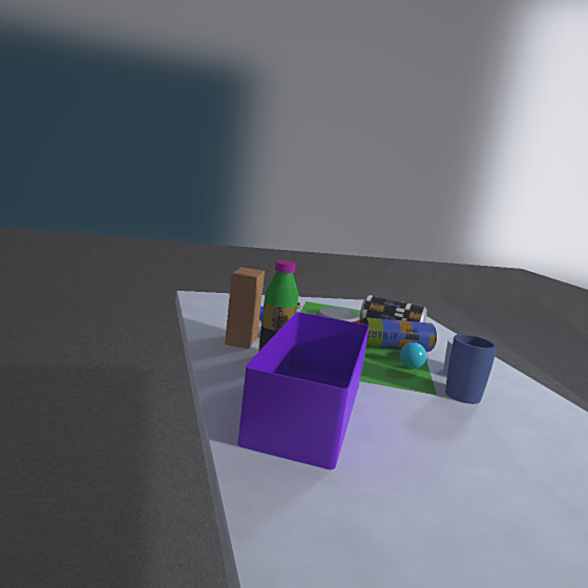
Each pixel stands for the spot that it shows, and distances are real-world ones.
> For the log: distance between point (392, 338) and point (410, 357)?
79 millimeters.
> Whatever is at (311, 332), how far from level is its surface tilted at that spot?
90 deg.
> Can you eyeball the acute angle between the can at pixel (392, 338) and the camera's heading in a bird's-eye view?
81 deg.
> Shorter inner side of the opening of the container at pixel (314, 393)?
106 millimeters.
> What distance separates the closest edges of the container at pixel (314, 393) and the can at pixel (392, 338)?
146 millimeters.
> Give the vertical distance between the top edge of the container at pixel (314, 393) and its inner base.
90 millimeters.
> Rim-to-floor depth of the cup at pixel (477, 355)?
82 millimeters.
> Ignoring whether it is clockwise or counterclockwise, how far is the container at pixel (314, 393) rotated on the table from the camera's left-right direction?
76 deg.
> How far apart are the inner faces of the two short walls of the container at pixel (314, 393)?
233 millimeters.
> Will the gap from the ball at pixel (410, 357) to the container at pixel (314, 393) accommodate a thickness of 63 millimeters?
Yes.
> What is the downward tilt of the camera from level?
14 deg.
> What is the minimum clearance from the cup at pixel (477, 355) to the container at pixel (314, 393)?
128 millimeters.
